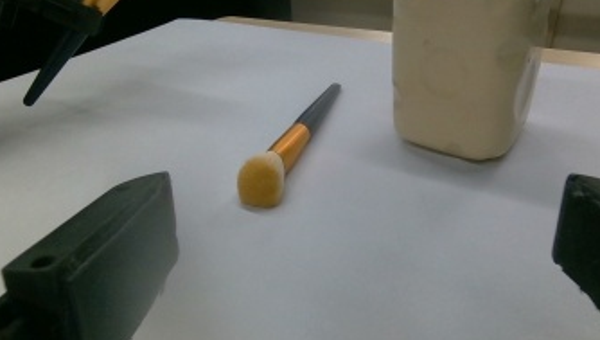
[request] Tell me the distance from the viewpoint to pixel (507, 31). I need it in centimetres. A rough figure will do.
[reply] 19 cm.
[request] Depth reading at pixel (36, 94) (centimetres)? A rough figure will do.
[reply] 36 cm.
[request] Checking: how far is pixel (254, 72) from my camera right now (centimetres)? A rough figure will do.
[reply] 43 cm.
[request] How far does pixel (38, 337) lie from the point of view of this shot (centimetres)? A rough figure will do.
[reply] 6 cm.
[request] whats closer to the camera pixel (412, 85) or pixel (399, 141)
[reply] Pixel (412, 85).
[request] Work out how far pixel (309, 322) is from the camera's viewpoint. I need it in centimetres. A rough figure will do.
[reply] 18 cm.
[request] I'd like to know the distance between pixel (507, 31) and pixel (399, 141). I need it in centimetres. A rough figure will do.
[reply] 11 cm.
